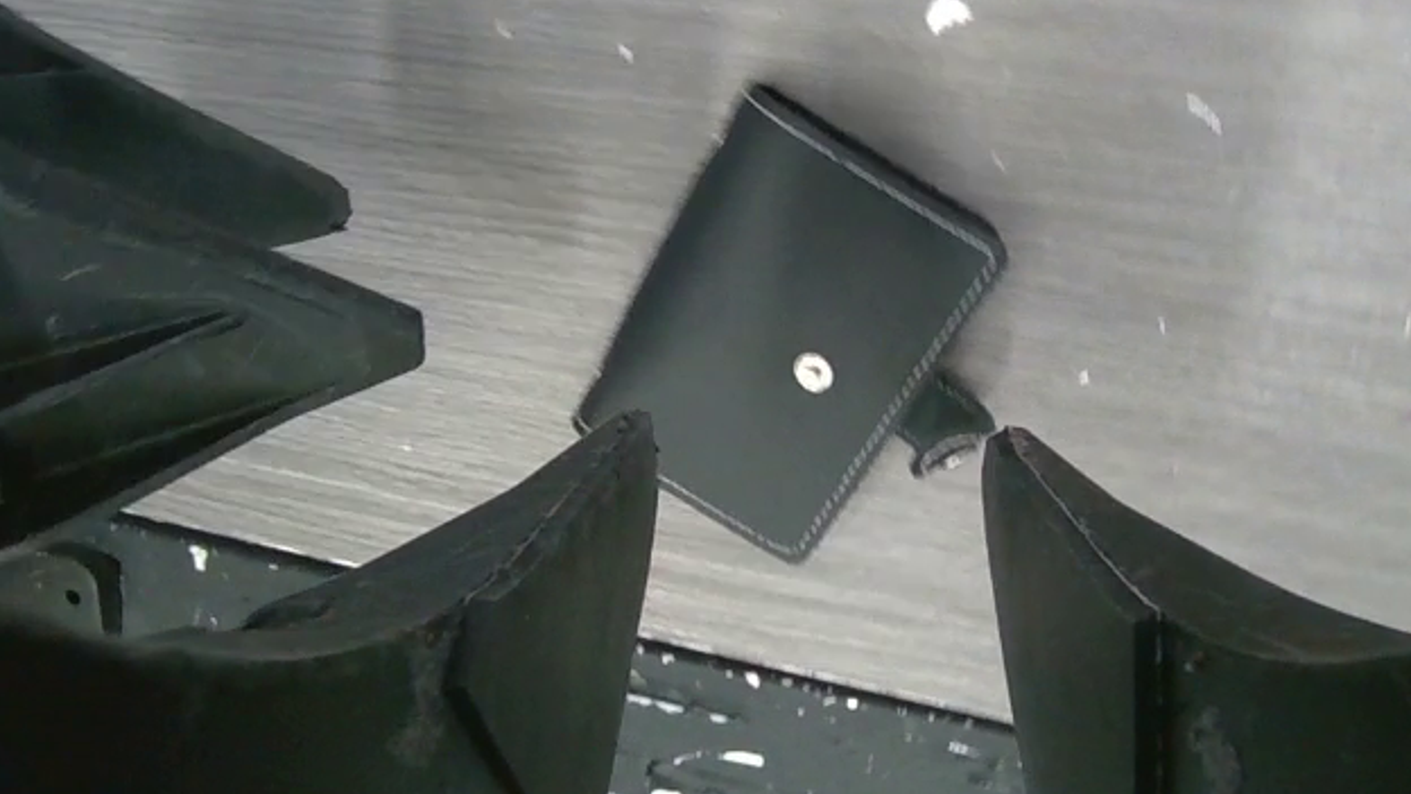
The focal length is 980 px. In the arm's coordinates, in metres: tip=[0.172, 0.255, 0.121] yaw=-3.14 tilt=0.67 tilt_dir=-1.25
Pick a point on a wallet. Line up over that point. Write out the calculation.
Wallet: at (821, 272)
Spot straight below the gripper: (920, 314)
Error right in the picture ≈ -0.024 m
Error up in the picture ≈ 0.009 m
Picture right, in the arm's axes = (cos(yaw), sin(yaw)) = (cos(-3.14), sin(-3.14)) = (-1.000, -0.002)
Picture up, in the arm's axes = (-sin(yaw), cos(yaw)) = (0.002, -1.000)
Move = error right × picture right + error up × picture up = -0.024 × (-1.000, -0.002) + 0.009 × (0.002, -1.000) = (0.024, -0.009) m
Target = tip + move = (0.172, 0.255) + (0.024, -0.009) = (0.196, 0.246) m
Length of the move = √(0.024² + (-0.009)²) = 0.026 m
Already lined up (within 0.02 m)? 0.026 ≥ 0.02, so no
